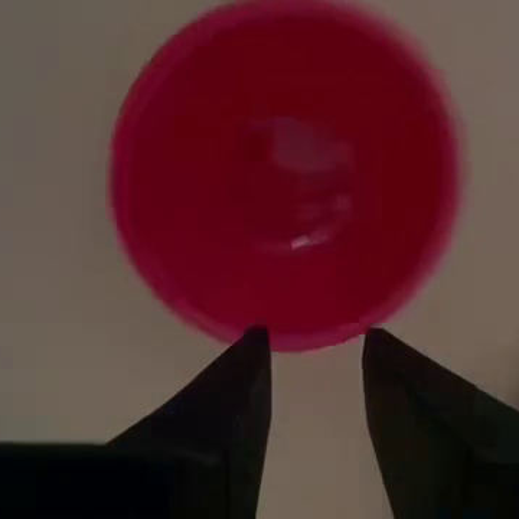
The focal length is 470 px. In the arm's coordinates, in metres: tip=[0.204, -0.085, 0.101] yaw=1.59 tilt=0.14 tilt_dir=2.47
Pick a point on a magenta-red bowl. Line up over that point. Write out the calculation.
Magenta-red bowl: pixel (286, 195)
Going straight down, the gripper lands at: (277, 258)
Gap right in the picture ≈ 0.003 m
Gap up in the picture ≈ 0.024 m
Picture right, in the arm's axes = (cos(yaw), sin(yaw)) = (cos(1.59), sin(1.59)) = (-0.019, 1.000)
Picture up, in the arm's axes = (-sin(yaw), cos(yaw)) = (-1.000, -0.019)
Move = gap right * picture right + gap up * picture up = 0.003 * (-0.019, 1.000) + 0.024 * (-1.000, -0.019) = (-0.024, 0.003) m
Target = tip + move = (0.204, -0.085) + (-0.024, 0.003) = (0.180, -0.082) m
Length of the move = sqrt((-0.024)^2 + 0.003^2) = 0.024 m
Already lined up (within 0.02 m)? 0.024 >= 0.02, so no
